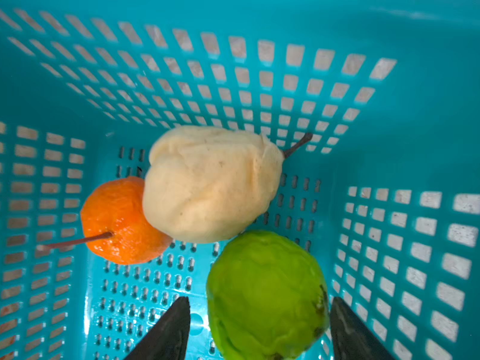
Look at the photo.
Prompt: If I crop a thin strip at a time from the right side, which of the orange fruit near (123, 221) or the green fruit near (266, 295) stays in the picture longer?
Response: The orange fruit.

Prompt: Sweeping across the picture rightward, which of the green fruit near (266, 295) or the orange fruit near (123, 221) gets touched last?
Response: The green fruit.

